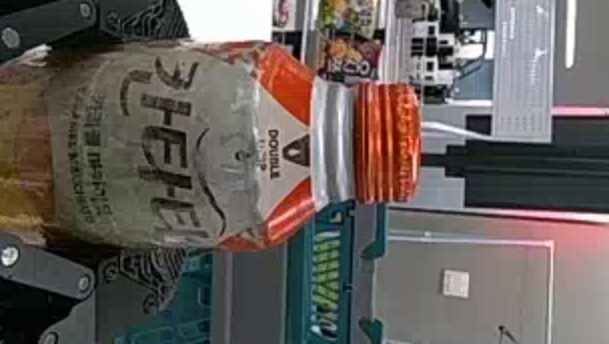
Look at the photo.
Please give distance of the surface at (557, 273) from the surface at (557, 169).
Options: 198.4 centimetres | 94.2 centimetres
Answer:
94.2 centimetres
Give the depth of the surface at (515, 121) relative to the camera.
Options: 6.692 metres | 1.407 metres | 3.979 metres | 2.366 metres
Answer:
1.407 metres
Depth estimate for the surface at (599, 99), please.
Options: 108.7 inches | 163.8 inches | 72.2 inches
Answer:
163.8 inches
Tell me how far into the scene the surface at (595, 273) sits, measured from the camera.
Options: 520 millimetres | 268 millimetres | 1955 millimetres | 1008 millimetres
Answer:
1955 millimetres
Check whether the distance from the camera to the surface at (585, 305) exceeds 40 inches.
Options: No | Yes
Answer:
Yes
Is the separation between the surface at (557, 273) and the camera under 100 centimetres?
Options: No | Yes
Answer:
No
